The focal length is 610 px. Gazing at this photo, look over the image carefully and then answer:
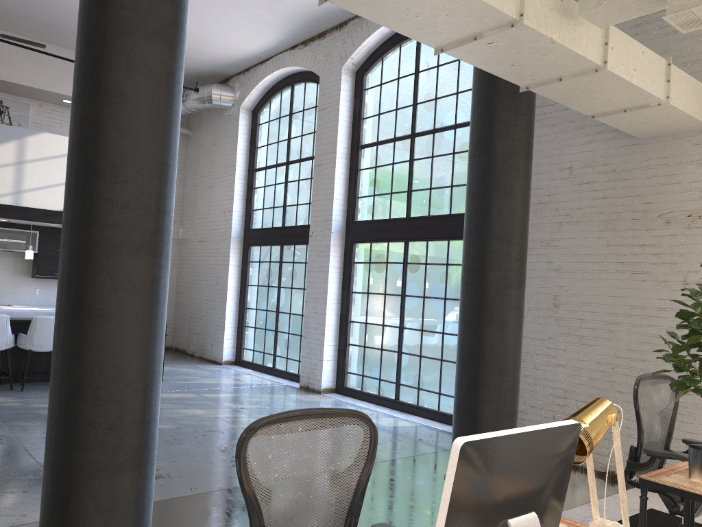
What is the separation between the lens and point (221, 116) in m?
11.7

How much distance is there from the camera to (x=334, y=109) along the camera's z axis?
8.91m

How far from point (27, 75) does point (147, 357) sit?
368 inches

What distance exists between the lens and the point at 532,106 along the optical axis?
495 centimetres

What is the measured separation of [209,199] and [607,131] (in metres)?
8.14

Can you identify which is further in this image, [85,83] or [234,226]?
[234,226]

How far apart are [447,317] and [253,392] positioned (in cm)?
298

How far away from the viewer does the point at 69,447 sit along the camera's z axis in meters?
2.84

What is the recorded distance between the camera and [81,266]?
2867 millimetres

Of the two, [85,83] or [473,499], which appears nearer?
[473,499]

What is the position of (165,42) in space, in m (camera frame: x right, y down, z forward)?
(-0.92, -1.14, 3.01)

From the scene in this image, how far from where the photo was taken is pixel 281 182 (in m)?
10.5

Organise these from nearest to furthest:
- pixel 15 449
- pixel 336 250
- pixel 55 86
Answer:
pixel 15 449 → pixel 336 250 → pixel 55 86

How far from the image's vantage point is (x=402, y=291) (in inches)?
315

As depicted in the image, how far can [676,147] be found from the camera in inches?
202

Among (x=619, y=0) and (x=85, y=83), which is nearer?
(x=85, y=83)

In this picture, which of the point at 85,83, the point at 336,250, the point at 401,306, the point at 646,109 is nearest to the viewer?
the point at 85,83

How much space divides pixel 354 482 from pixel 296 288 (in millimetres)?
7764

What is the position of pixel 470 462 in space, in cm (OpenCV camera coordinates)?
(26, 41, 131)

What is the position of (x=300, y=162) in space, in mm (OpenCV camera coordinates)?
(-837, -1823, 10092)

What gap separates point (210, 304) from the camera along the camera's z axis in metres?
11.6

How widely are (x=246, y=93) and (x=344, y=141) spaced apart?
3.09 m

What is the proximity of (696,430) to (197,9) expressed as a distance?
8127 mm
